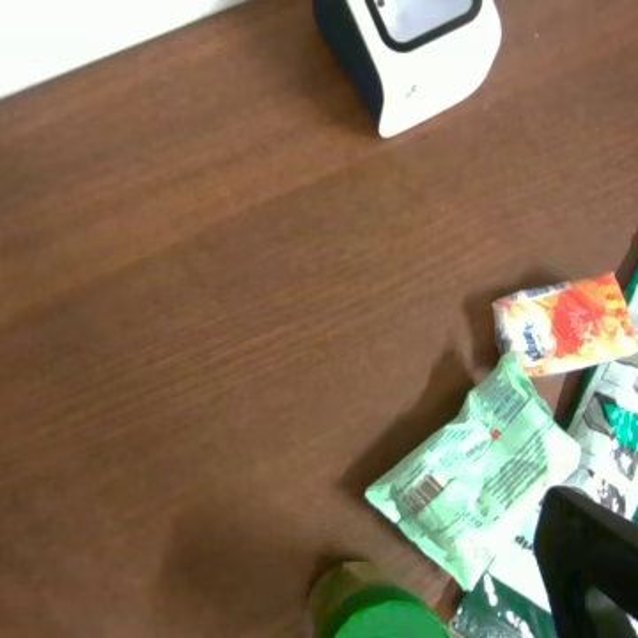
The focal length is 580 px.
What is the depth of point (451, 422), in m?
0.36
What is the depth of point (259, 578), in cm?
35.6
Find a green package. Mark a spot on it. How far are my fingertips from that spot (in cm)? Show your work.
Where the fingertips would meet: pixel (251, 525), depth ≈ 9.5 cm
Green package: pixel (458, 495), depth ≈ 34.0 cm
Forward = object depth − fingertip depth = 34.0 − 9.5 = 24.5 cm
Right of the fingertips ≈ 12.0 cm
Down from the fingertips ≈ 6.9 cm
Total distance = √(forward² + right² + down²) = √(24.5² + 12.0² + 6.9²) = 28.1 cm
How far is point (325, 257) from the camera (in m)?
0.39
